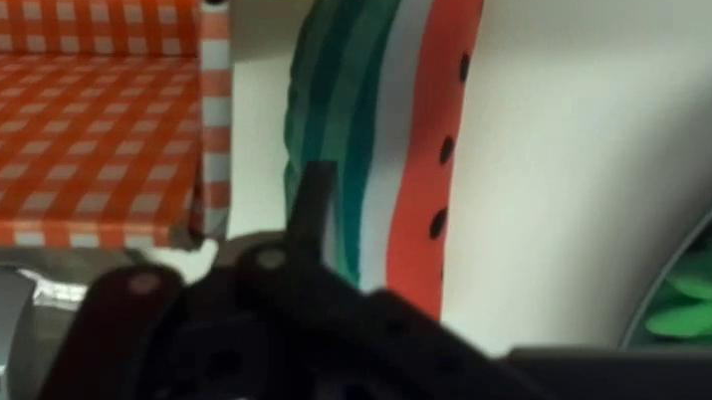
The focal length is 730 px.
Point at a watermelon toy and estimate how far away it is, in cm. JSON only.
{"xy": [388, 31], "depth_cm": 17.9}
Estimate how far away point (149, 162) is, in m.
0.164
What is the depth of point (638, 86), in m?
0.233
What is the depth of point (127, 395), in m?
0.087
